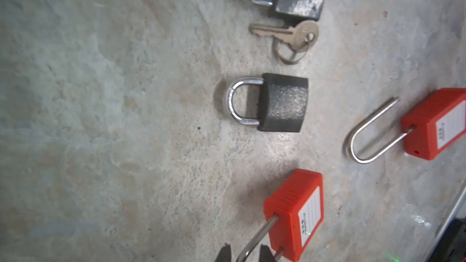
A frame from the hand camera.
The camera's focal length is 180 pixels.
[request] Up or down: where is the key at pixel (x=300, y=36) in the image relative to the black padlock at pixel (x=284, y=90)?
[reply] up
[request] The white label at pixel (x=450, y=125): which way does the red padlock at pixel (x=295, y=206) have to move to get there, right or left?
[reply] right
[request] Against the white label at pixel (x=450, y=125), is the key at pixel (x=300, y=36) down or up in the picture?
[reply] up
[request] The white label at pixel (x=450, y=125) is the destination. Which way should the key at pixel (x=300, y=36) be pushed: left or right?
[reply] right
